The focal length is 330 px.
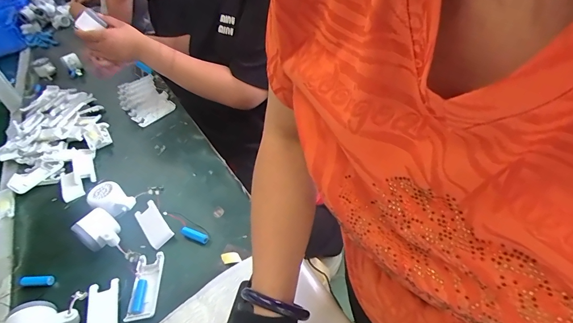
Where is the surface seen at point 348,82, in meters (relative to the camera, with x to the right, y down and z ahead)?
(0.040, -0.051, 0.213)

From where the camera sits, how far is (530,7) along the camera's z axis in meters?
0.151

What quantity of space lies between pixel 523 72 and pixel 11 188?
0.867 m

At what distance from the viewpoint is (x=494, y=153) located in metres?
0.161

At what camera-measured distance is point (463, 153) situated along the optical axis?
17.5 cm

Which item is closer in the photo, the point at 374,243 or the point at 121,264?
the point at 374,243

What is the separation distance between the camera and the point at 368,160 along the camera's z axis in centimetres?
21.2

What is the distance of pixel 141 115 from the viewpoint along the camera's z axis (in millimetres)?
864

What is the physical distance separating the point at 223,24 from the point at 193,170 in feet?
1.394

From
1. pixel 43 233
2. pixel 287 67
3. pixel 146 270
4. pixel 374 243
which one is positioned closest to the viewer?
pixel 374 243

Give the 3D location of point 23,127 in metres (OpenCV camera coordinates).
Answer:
(-0.687, -0.090, 0.865)

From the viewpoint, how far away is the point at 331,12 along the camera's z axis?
219 millimetres

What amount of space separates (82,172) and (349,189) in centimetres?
68.3

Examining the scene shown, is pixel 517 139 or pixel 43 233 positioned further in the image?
pixel 43 233

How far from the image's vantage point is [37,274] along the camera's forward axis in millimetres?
537

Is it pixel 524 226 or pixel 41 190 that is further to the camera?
pixel 41 190

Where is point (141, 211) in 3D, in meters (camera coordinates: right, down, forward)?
(-0.264, 0.090, 0.602)

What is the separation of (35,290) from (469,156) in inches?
25.31

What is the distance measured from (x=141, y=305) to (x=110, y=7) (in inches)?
43.19

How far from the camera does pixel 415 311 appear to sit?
0.288m

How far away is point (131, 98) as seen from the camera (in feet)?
3.073

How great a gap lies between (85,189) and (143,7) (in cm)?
105.8

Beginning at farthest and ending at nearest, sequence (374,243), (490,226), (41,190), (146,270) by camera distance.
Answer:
(41,190)
(146,270)
(374,243)
(490,226)
